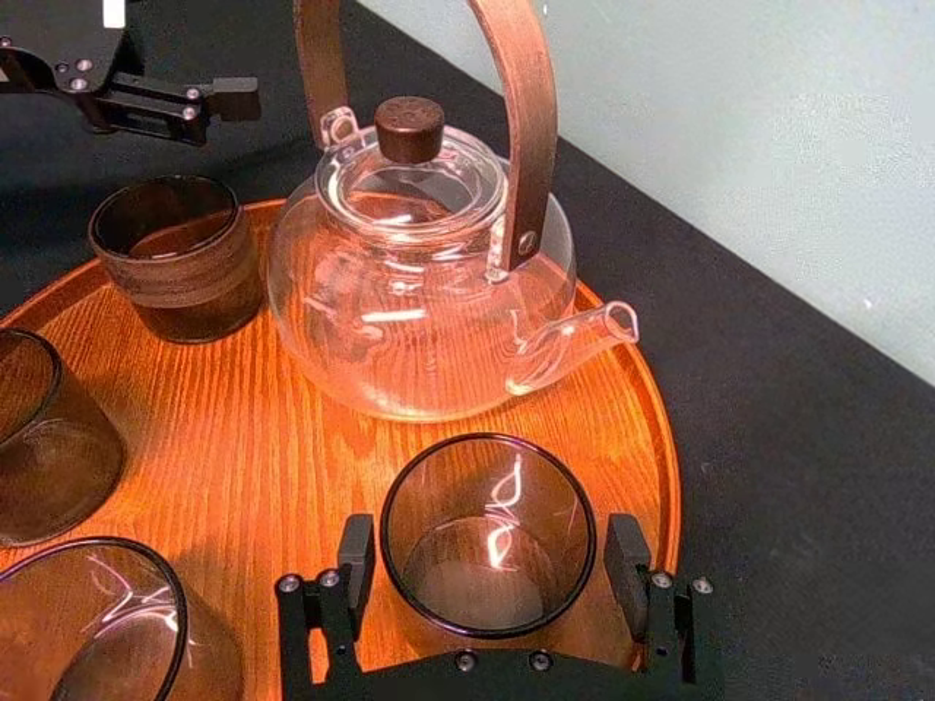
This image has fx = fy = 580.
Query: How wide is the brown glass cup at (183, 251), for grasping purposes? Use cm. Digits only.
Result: 6
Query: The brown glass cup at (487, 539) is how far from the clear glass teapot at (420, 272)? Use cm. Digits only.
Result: 10
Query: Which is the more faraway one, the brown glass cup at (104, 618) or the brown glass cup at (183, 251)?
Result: brown glass cup at (183, 251)
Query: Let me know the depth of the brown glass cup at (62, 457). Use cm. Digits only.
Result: 21
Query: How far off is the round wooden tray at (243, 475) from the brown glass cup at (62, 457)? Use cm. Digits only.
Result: 7
